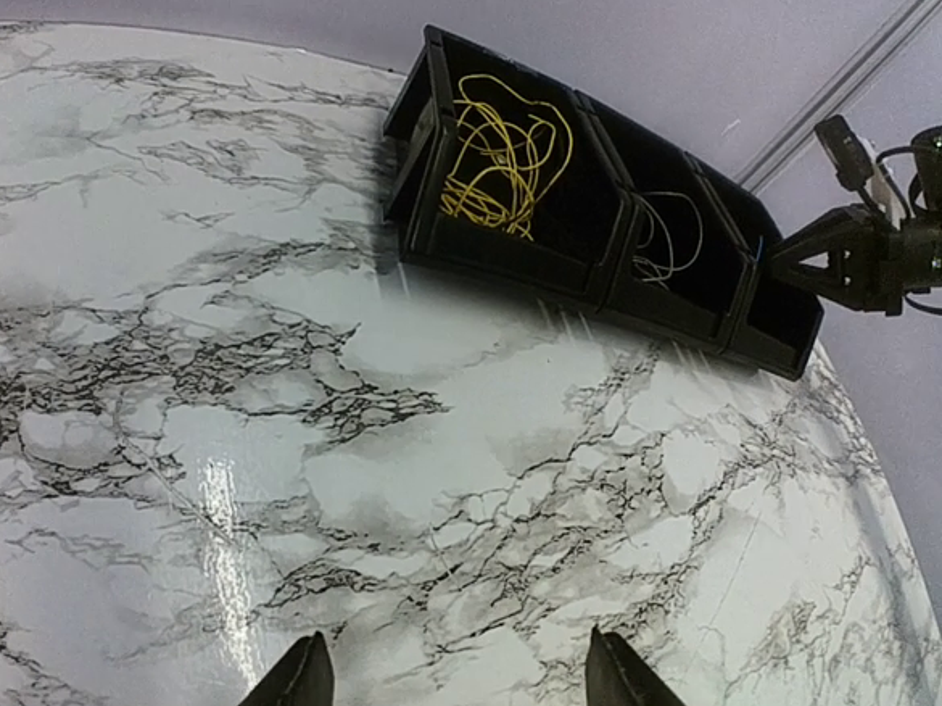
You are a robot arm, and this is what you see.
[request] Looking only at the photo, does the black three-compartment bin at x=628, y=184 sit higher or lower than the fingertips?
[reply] higher
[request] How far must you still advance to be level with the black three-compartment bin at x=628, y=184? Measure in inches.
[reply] about 10.1 in
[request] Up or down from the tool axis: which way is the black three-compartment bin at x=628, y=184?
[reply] up
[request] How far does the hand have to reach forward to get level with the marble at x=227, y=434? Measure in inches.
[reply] about 4.2 in
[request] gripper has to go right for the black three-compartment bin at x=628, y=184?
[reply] yes
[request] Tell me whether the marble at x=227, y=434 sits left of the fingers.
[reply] yes
